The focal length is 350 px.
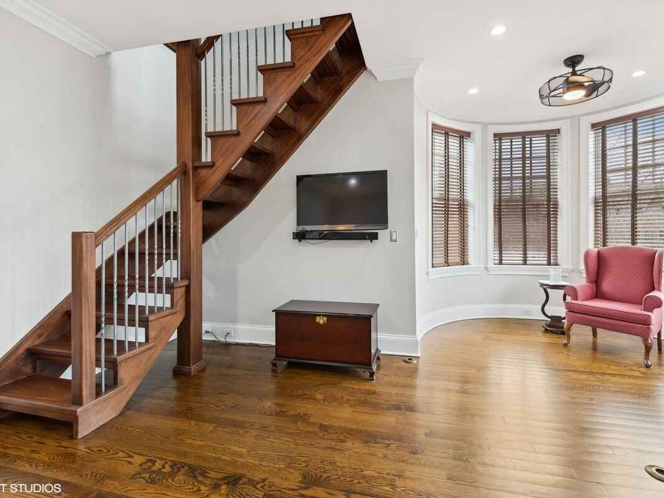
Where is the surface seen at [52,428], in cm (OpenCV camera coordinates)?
(-170, 110, 219)

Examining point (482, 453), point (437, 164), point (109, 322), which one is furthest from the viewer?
point (437, 164)

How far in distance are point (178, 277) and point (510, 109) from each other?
4.45 metres

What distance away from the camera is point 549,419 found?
2173mm

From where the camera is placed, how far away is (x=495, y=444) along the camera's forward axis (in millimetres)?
1918

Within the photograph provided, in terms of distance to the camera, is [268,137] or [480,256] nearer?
[268,137]

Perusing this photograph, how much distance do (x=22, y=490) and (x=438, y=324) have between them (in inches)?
157

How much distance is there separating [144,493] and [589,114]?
5.92 metres

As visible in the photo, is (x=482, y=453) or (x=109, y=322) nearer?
(x=482, y=453)

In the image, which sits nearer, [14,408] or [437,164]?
[14,408]

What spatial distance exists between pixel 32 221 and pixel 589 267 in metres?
5.35

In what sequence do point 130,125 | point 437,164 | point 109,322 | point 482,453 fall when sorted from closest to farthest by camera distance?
1. point 482,453
2. point 109,322
3. point 130,125
4. point 437,164

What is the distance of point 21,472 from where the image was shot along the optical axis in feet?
5.82

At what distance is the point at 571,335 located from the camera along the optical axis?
4.01 metres

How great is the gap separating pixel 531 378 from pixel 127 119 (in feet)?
14.1

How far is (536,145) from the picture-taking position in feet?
15.9

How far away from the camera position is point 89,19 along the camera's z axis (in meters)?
2.68

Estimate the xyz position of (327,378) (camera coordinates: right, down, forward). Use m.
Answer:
(-0.04, 1.07, 2.93)

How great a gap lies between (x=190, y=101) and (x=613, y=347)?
4752mm

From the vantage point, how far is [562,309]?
468 cm

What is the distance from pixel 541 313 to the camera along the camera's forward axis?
4.72 metres

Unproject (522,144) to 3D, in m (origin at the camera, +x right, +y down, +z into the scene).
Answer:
(2.68, -1.46, 4.90)

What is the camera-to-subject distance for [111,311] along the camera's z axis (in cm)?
282
